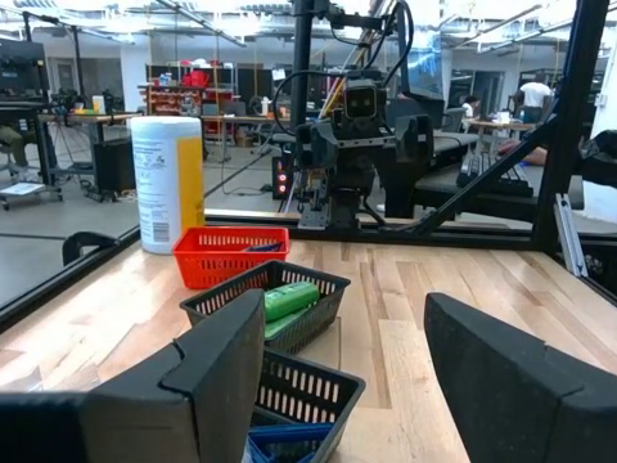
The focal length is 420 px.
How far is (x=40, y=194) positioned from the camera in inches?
126.26

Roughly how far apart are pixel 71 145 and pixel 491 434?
4.240m

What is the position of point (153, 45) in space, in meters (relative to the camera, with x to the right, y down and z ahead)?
(-1.306, -1.565, 3.497)

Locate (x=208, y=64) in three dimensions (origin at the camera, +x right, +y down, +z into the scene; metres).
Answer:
(-0.818, -1.366, 3.415)

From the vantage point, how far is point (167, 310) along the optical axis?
0.407m

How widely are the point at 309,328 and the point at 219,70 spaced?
345.3cm

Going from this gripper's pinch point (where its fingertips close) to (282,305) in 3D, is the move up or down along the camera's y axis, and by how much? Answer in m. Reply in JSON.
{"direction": "down", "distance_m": 0.046}

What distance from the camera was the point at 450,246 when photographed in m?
0.581

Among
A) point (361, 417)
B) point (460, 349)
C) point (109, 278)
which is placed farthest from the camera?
point (109, 278)

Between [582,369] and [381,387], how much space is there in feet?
0.880

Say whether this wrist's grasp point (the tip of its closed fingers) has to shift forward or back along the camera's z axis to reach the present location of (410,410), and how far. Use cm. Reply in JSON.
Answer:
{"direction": "forward", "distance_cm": 18.5}

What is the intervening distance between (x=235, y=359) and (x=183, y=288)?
1.284 feet

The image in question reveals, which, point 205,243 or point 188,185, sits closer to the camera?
point 205,243

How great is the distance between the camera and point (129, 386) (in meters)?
0.060

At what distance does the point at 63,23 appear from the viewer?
3.427m

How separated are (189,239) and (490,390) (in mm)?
484

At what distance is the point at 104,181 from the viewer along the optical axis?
10.082 ft

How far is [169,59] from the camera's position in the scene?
354.4 cm

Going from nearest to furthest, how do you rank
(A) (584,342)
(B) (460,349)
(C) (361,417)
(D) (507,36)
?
(B) (460,349) < (C) (361,417) < (A) (584,342) < (D) (507,36)

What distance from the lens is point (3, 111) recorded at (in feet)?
9.827

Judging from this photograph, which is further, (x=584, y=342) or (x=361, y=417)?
(x=584, y=342)

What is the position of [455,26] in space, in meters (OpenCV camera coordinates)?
(1.141, -1.591, 3.221)

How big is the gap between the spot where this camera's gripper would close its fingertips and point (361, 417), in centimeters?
21.2

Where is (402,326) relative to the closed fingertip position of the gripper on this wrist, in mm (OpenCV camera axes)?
(79, 69, 282)

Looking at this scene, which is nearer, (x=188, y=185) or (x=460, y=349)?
(x=460, y=349)

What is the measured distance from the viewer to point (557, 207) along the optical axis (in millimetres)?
607

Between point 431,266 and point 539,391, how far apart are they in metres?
0.456
